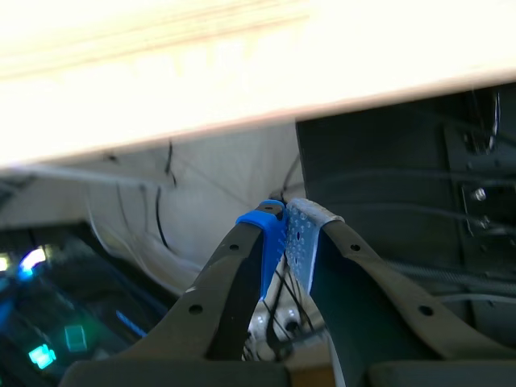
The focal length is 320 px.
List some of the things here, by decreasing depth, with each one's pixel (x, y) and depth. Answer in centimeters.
1. white cable: [149, 254], 90.8 cm
2. black metal cabinet: [355, 164], 36.5 cm
3. black cable: [318, 330], 36.2 cm
4. black cable: [389, 206], 36.1 cm
5. black cable: [459, 125], 34.4 cm
6. white cable: [454, 297], 34.2 cm
7. black cable: [485, 180], 33.7 cm
8. black cable: [496, 283], 32.5 cm

